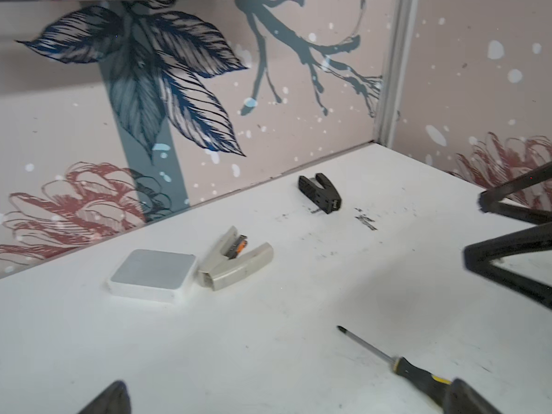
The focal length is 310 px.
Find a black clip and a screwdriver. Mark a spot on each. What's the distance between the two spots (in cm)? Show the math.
Black clip: pixel (322, 193), depth ≈ 57.7 cm
Screwdriver: pixel (427, 382), depth ≈ 31.3 cm
Gap across the image ≈ 20.8 cm
Depth gap = 57.7 − 31.3 = 26.4 cm
Distance = √(gap across the image² + depth gap²) = √(20.8² + 26.4²) = 33.6 cm
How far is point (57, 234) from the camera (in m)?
0.51
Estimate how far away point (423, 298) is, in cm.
41.7
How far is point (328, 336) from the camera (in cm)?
37.2
